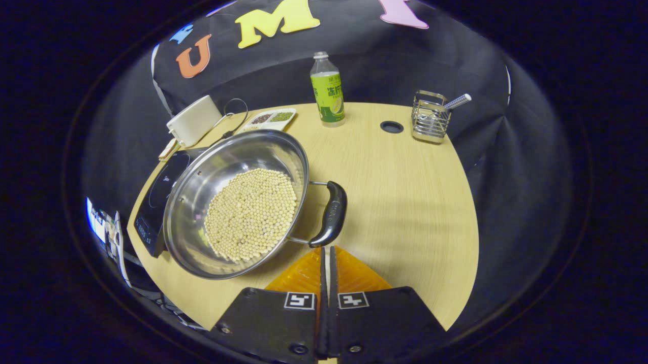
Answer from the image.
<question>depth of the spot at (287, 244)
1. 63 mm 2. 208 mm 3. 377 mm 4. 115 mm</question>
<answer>2.</answer>
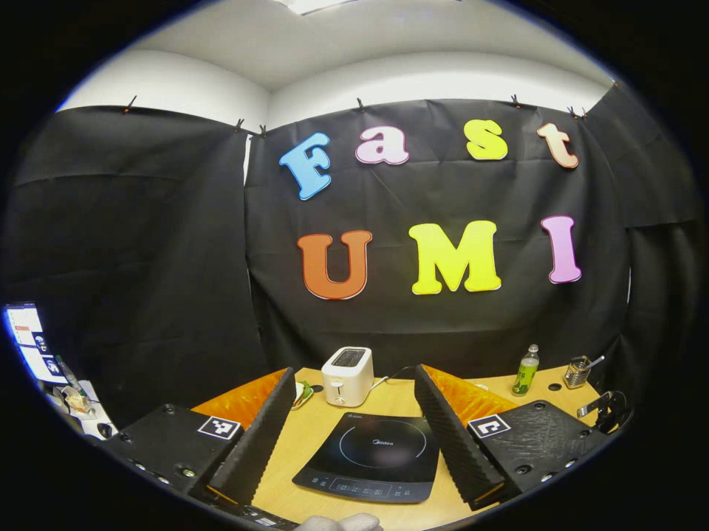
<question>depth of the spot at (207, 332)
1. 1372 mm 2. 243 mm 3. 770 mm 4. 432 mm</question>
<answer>3.</answer>
